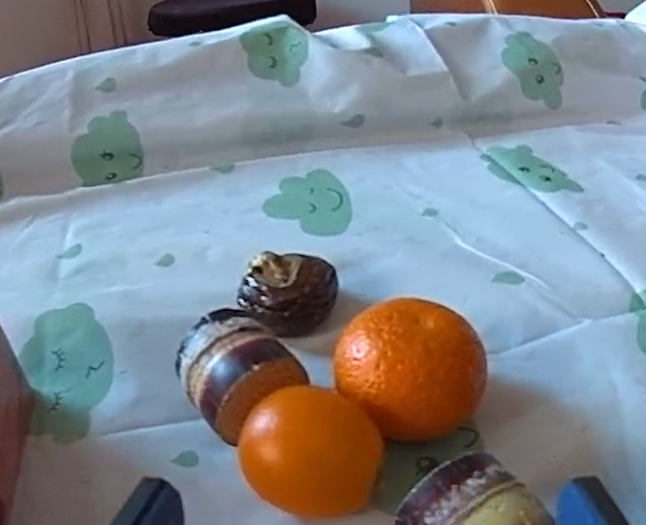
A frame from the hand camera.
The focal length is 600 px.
proximity winner the spot at pixel (258, 516) vs the spot at pixel (287, 309)	spot at pixel (258, 516)
distance from camera to the spot at pixel (497, 411) (cm)	18.2
viewer distance to the spot at pixel (538, 115) (cm)	37.8
greater camera distance (the spot at pixel (478, 33), the spot at pixel (12, 175))	spot at pixel (478, 33)
the spot at pixel (9, 118) depth (from camera) (cm)	33.2
